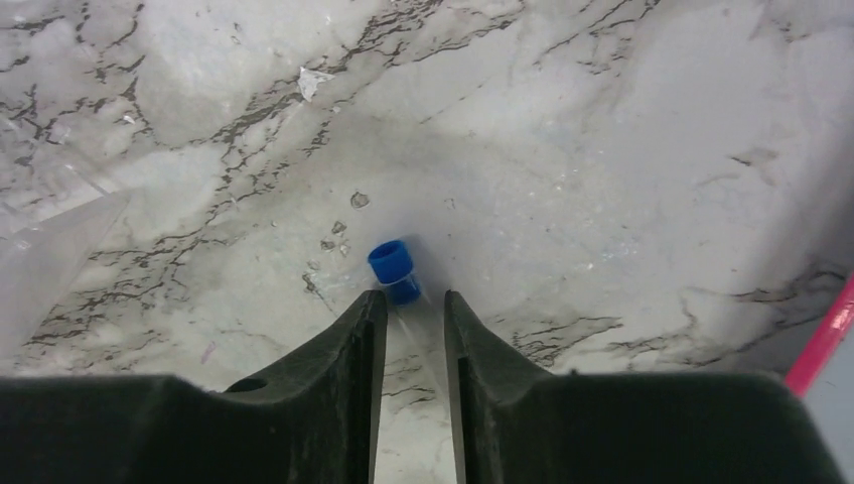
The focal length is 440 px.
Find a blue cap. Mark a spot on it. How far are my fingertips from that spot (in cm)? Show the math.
Where the fingertips would meet: pixel (413, 300), depth ~ 14.9 cm
Blue cap: pixel (390, 259), depth ~ 14.2 cm
Ahead = object depth - fingertip depth = 14.2 - 14.9 = -0.7 cm
Right of the fingertips ~ -0.7 cm
Down from the fingertips ~ -1.4 cm
Total distance = sqrt(ahead**2 + right**2 + down**2) = sqrt((-0.7)**2 + (-0.7)**2 + (-1.4)**2) = 1.7 cm
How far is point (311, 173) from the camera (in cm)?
13.6
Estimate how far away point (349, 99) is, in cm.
12.7
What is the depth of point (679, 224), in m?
0.142
